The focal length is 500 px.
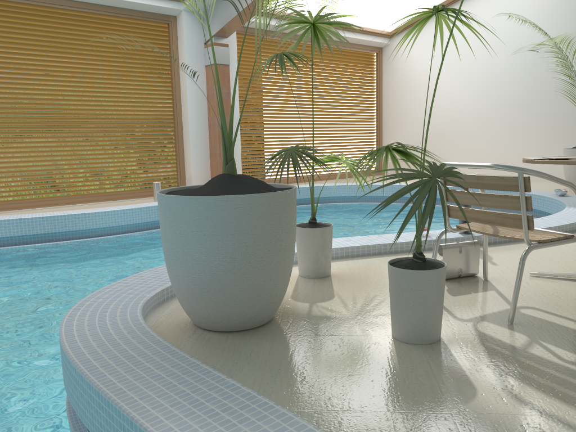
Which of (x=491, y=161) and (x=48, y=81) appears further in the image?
(x=491, y=161)

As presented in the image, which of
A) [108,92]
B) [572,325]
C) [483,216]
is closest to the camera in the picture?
[572,325]

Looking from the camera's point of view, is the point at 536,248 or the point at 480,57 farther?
the point at 480,57

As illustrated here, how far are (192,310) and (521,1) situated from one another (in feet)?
31.2

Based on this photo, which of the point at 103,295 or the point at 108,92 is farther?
the point at 108,92

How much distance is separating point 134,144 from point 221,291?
680 centimetres

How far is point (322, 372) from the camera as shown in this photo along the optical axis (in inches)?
73.5

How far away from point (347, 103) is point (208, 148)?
164 inches

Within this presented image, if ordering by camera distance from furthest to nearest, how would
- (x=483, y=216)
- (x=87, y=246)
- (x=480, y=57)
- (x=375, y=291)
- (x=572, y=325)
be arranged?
(x=480, y=57) > (x=87, y=246) > (x=375, y=291) > (x=483, y=216) > (x=572, y=325)

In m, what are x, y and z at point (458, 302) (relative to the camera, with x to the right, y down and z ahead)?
(0.90, 0.45, 2.62)

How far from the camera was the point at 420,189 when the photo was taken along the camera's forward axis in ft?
5.77

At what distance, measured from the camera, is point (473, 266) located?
121 inches

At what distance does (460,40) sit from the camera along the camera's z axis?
10.2 metres

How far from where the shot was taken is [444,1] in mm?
10271

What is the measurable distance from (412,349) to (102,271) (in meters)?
3.31

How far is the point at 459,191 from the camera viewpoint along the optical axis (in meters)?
2.62

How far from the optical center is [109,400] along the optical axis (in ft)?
5.10

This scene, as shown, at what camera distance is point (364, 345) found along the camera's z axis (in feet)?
6.90

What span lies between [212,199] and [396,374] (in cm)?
99

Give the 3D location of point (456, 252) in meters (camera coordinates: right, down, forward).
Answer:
(1.02, 0.22, 3.03)

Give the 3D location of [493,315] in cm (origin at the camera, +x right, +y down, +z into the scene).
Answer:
(99, 48, 242)

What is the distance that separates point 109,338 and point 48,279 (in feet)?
8.63

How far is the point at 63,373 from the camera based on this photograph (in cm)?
203
